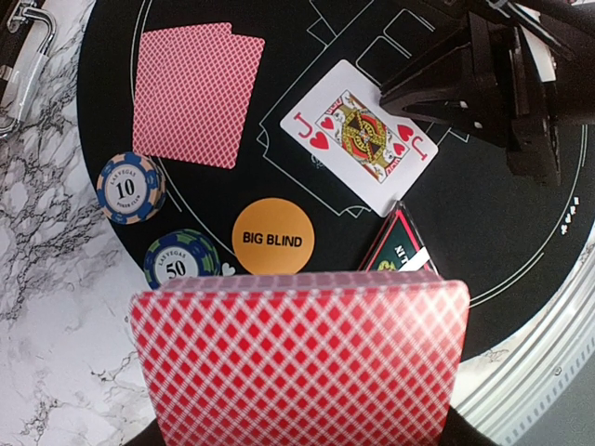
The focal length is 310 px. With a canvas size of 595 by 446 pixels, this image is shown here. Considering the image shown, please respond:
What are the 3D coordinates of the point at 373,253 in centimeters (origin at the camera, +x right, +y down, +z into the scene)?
(4.3, 1.5, 19.1)

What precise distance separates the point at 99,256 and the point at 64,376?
11.5 cm

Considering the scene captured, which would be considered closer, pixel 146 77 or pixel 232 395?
pixel 232 395

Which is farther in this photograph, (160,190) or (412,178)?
(412,178)

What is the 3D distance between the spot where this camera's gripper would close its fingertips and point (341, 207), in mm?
121

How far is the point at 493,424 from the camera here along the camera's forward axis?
0.756 ft

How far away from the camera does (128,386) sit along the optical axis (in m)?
0.190

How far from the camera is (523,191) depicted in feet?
0.672

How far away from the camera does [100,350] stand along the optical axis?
18.6cm

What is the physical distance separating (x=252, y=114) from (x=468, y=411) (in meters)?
0.297

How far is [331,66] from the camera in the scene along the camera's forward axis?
0.598ft

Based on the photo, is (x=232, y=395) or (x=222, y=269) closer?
(x=232, y=395)

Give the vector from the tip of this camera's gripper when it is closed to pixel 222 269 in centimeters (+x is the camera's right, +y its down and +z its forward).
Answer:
(-5.0, -2.8, 9.4)

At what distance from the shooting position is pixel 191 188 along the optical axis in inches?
7.12

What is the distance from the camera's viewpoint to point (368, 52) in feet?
0.602

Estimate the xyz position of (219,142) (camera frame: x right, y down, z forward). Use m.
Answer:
(-0.050, -0.052, 0.180)

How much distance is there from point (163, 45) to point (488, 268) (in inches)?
10.97

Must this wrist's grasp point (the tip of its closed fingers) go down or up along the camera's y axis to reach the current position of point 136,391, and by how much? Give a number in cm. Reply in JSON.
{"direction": "down", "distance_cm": 6.8}

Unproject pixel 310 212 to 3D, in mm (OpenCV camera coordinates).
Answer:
(4, -10, 189)

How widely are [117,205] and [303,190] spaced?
0.111 m

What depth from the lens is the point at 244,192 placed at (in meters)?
0.184

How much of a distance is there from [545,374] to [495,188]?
0.213 metres

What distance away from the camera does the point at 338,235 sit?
192mm

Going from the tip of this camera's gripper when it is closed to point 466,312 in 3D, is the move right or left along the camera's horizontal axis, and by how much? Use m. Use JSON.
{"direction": "right", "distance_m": 0.030}

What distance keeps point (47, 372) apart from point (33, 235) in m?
0.115
